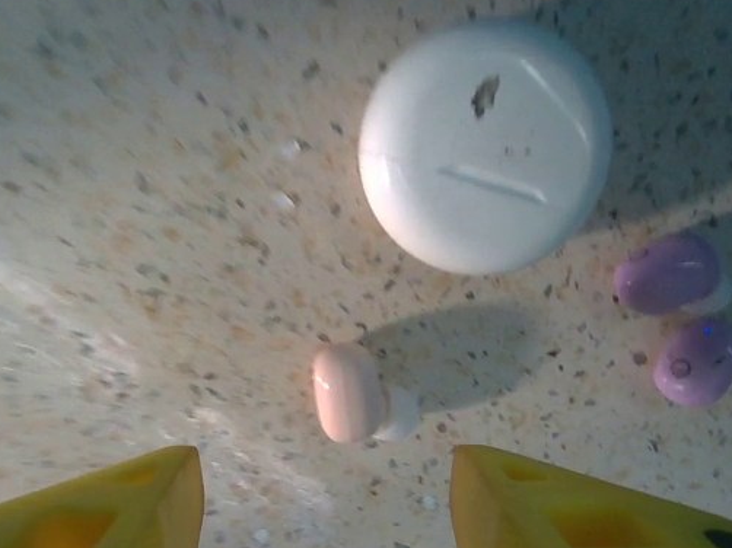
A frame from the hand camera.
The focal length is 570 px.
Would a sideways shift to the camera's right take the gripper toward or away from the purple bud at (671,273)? Toward.
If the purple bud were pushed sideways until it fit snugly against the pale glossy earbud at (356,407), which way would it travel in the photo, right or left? Left.
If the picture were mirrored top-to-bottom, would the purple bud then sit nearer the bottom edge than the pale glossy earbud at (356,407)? Yes.
